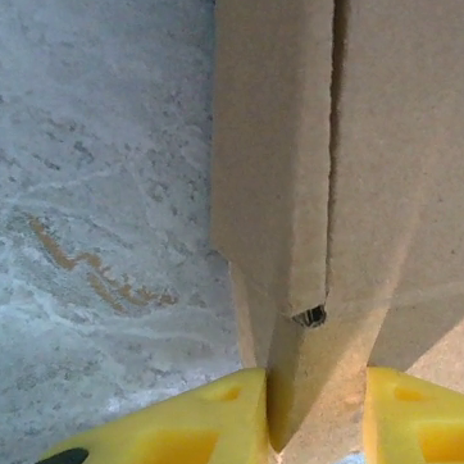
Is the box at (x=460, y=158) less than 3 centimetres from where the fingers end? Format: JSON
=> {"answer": false}
